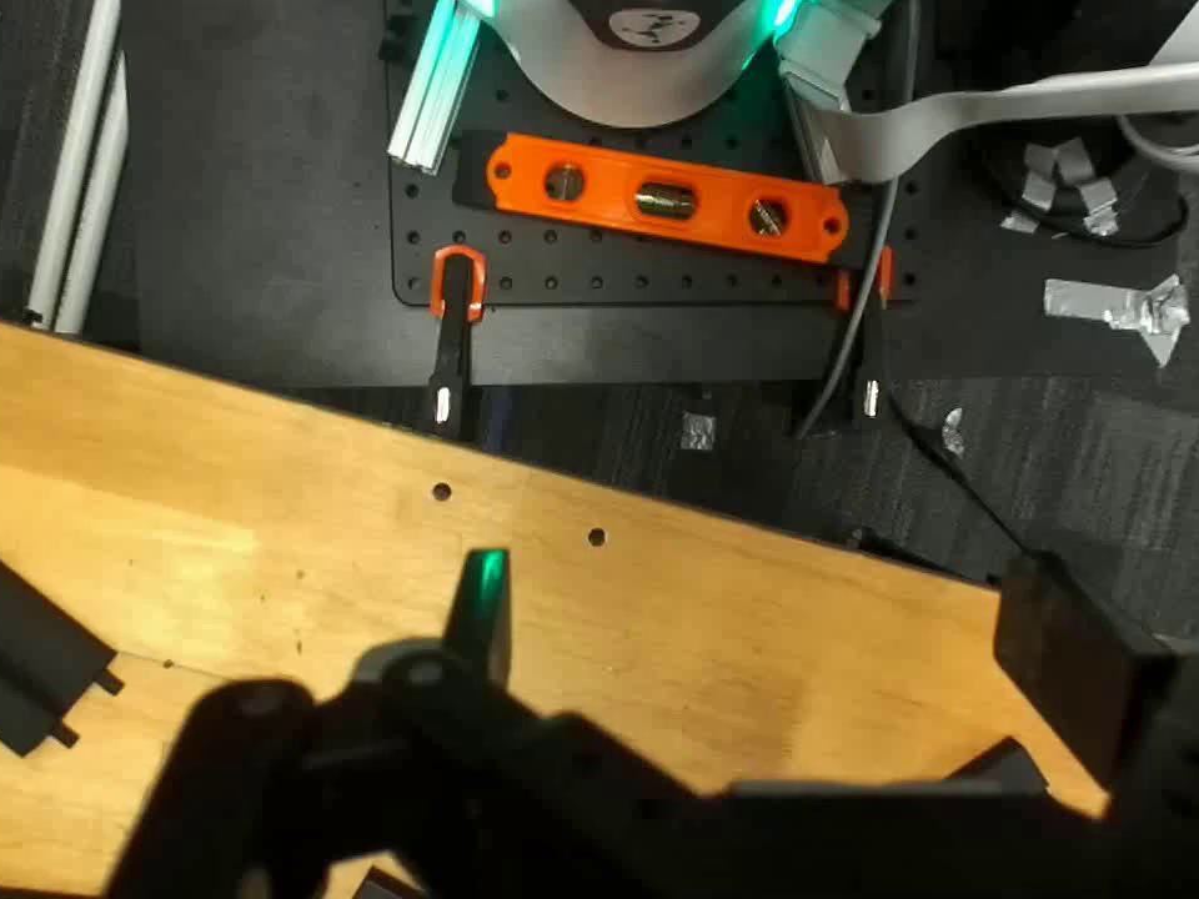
Input: Tell me how long the orange spirit level at (666, 197) is, end to end. Roughly is fine.
Output: 9 in.
Input: What is the depth value of the orange spirit level at (666, 197)? Roughly is fine.
Output: 20 in.
Input: Estimate depth: the perforated black plate at (532, 265). Roughly is fine.
Output: 20 in.
Input: How far into the scene is the clamp at (453, 332), counting from the camera? Roughly is fine.
Output: 20 in.
